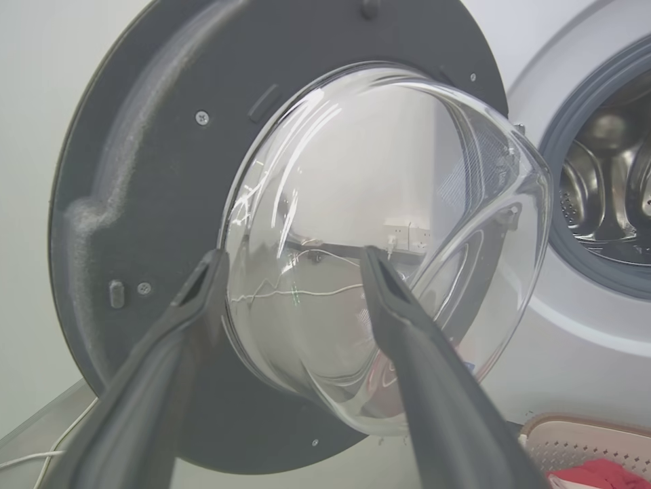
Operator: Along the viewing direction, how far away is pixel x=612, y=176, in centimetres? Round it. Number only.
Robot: 72
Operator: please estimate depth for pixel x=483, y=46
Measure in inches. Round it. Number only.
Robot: 12
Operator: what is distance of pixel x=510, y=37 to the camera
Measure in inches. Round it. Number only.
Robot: 15
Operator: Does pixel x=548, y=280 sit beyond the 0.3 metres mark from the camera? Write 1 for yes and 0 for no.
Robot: 1
